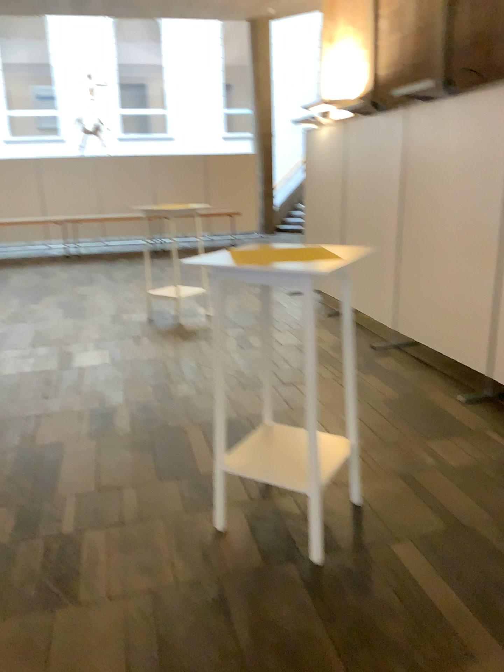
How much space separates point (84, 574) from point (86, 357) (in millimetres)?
2835

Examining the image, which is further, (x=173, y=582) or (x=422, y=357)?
(x=422, y=357)

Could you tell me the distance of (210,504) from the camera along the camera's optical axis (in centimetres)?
264

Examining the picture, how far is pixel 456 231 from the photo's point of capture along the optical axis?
3875 millimetres

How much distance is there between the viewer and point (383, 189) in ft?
15.8

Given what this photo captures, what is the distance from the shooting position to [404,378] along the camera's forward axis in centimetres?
413

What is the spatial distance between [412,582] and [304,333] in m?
1.02

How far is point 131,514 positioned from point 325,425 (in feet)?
3.99

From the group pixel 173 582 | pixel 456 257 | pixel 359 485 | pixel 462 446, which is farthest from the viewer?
pixel 456 257

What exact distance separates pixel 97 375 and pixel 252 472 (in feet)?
7.93

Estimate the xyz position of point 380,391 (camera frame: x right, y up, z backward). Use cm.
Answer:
(89, -40, -390)

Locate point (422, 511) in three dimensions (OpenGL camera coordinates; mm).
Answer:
(765, -803, -2520)

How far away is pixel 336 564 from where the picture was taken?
220 cm

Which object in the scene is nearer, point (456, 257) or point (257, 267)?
point (257, 267)

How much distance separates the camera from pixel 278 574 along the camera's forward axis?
215 centimetres

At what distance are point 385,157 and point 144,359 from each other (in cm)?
266

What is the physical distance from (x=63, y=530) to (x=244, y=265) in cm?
143

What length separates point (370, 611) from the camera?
77.2 inches

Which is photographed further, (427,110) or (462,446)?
(427,110)

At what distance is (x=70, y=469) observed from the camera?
2.98 m

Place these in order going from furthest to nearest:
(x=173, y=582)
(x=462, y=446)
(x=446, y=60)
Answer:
(x=446, y=60), (x=462, y=446), (x=173, y=582)

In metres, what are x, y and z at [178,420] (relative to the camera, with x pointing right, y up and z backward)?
(-0.48, -0.55, -3.56)

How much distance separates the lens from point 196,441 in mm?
3260
